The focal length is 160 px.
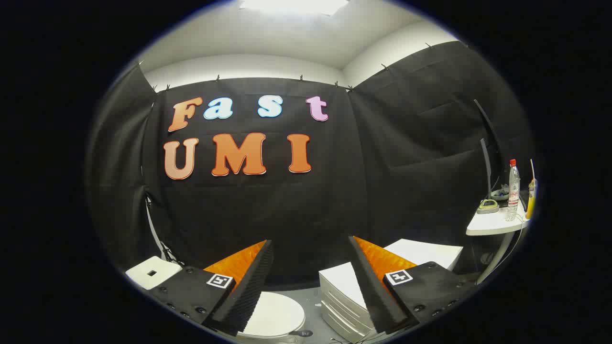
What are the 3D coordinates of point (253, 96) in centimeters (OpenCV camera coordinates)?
(-48.4, -79.5, 108.9)

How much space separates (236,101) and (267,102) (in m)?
0.26

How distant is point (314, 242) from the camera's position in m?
1.14

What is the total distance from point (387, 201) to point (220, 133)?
1.41 metres

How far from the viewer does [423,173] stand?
865mm

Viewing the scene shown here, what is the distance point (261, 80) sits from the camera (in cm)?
114.6

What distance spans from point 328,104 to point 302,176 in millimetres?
847

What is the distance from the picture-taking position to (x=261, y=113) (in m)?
1.09

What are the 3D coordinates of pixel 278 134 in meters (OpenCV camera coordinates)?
(-0.243, -0.375, 1.112)

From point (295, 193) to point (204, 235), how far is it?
31.03 inches

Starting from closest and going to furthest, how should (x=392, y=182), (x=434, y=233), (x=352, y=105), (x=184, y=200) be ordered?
1. (x=434, y=233)
2. (x=184, y=200)
3. (x=392, y=182)
4. (x=352, y=105)

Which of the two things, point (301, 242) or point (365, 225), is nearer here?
point (301, 242)

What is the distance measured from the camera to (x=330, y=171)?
1.24 meters

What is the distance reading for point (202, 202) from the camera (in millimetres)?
887

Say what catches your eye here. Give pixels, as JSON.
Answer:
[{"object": "white bench", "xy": [492, 224]}, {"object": "ceiling light", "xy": [294, 5]}]

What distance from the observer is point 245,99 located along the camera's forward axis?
105.9 centimetres

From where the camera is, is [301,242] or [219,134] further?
[301,242]

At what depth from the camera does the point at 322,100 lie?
1332mm
